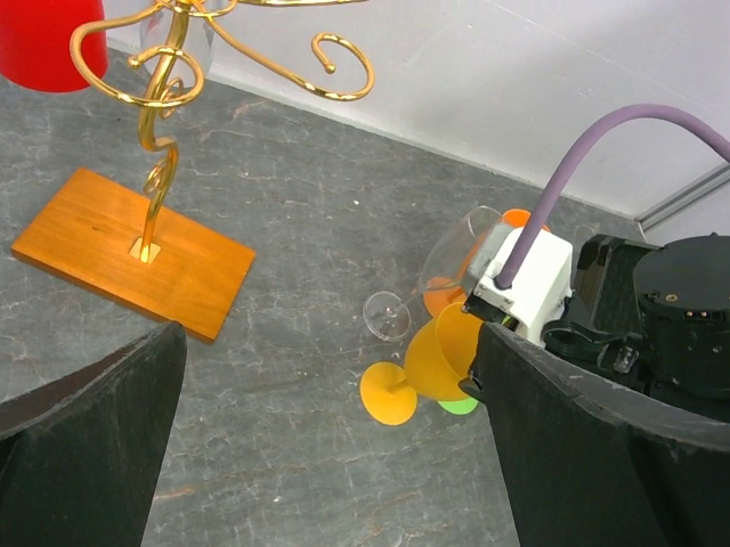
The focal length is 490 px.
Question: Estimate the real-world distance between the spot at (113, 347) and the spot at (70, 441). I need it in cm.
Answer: The spot at (113, 347) and the spot at (70, 441) are 43 cm apart.

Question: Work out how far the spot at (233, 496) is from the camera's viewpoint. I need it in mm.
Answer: The spot at (233, 496) appears at a camera distance of 453 mm.

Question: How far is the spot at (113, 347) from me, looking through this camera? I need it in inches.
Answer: The distance between the lens and the spot at (113, 347) is 18 in.

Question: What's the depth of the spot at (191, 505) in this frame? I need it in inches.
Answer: The spot at (191, 505) lies at roughly 17 in from the camera.

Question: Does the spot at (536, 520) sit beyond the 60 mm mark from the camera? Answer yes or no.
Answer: Yes.

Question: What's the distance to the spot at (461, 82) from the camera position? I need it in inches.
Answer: The camera is separated from the spot at (461, 82) by 29 in.

